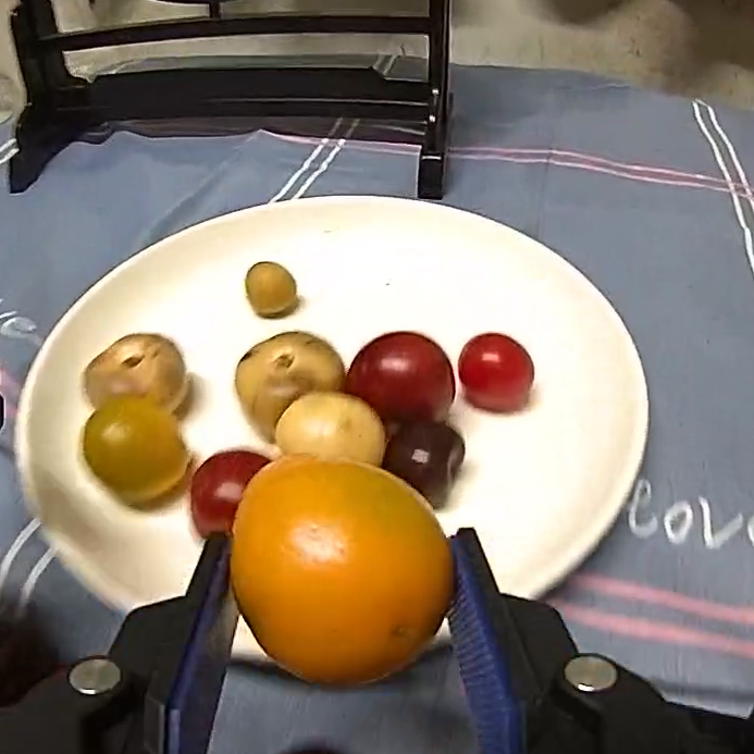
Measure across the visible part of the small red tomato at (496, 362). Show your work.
Physical size: about 3.2 cm
Edges: (496, 333), (496, 411)
Size in the image = 411 - 333 = 78 px
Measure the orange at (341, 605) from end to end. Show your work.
Physical size: about 3.7 cm
Edges: (341, 460), (341, 684)
Size in the image = 684 - 460 = 224 px
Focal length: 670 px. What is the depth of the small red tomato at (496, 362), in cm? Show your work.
Distance = focal length * physical size / size in the image = 670 * 3.2 / 78 = 27.5 cm
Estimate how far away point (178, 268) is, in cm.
33.8
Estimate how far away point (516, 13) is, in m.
0.950
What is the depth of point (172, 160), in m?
0.484
